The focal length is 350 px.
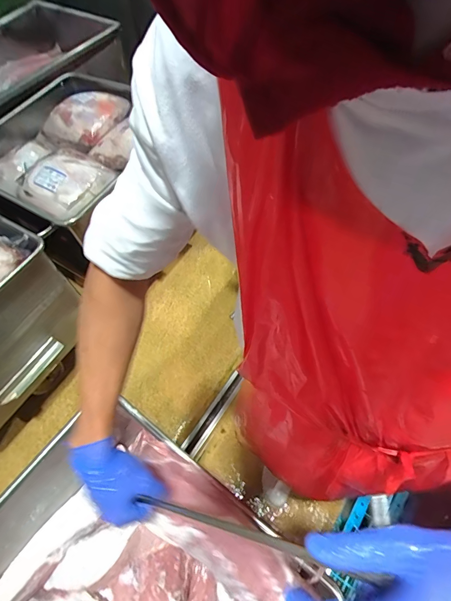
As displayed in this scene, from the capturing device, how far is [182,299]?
1.63 meters

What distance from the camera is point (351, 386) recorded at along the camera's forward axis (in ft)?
1.01

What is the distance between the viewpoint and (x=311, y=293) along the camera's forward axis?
0.26m

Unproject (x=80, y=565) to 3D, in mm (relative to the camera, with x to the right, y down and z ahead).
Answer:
(-344, 627, 819)

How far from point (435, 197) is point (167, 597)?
0.96 m

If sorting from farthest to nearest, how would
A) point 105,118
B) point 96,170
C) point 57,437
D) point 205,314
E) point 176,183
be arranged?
point 205,314
point 105,118
point 96,170
point 57,437
point 176,183

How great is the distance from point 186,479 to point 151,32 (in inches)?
22.44

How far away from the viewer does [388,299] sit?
23.3 centimetres

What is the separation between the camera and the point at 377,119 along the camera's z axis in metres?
0.16

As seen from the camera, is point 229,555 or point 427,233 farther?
point 229,555

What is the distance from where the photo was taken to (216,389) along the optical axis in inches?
56.68

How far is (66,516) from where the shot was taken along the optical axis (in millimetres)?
887

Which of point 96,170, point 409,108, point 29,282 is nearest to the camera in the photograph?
point 409,108

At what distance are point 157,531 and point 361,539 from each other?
1.355 ft

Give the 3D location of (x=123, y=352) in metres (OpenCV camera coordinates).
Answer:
(-0.127, 0.064, 0.431)

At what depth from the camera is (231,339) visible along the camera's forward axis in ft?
5.02

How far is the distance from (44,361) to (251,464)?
0.84 m

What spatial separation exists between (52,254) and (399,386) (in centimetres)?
107.2

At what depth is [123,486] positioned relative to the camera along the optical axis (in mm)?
427

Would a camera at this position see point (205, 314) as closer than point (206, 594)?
No

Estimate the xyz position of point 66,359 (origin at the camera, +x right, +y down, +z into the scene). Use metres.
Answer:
(-0.645, 0.239, 1.410)

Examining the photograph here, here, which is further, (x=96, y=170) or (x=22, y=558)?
(x=96, y=170)

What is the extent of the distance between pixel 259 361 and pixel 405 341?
0.15 m
